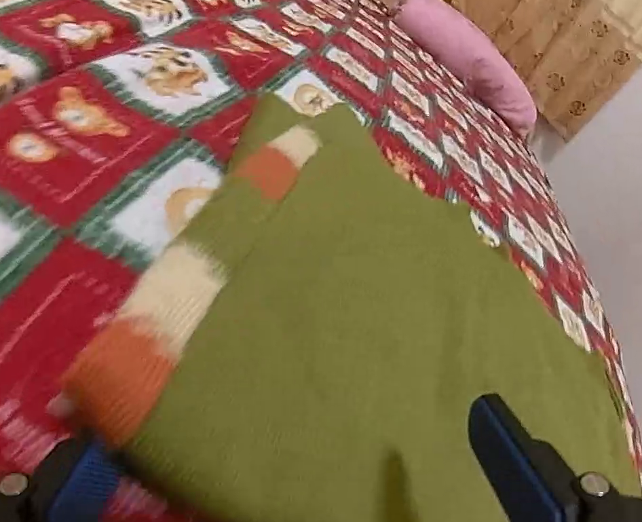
1. Which is nearer in depth, the spot at pixel (367, 273) or the spot at pixel (126, 379)? Answer in a sentence.
From the camera's viewpoint, the closer of the spot at pixel (367, 273) and the spot at pixel (126, 379) is the spot at pixel (126, 379).
2. How much distance separates the camera from the spot at pixel (77, 379), in cm? Answer in a sentence.
The camera is separated from the spot at pixel (77, 379) by 8.7cm.
3. Camera-to-spot at pixel (48, 394) range, in cm? Answer in a sentence.
Along the camera's viewing axis, the spot at pixel (48, 394) is 9.0cm out.
4. Measure how far the spot at pixel (126, 379) and the spot at pixel (367, 273) are from each other. Report lengths in cm. Answer in a sentence.
The distance from the spot at pixel (126, 379) to the spot at pixel (367, 273) is 11.3cm.
5. If I'm looking through this camera, how far away is the spot at pixel (482, 520), in cm? Answer in a sentence.
Along the camera's viewing axis, the spot at pixel (482, 520) is 13.3cm out.
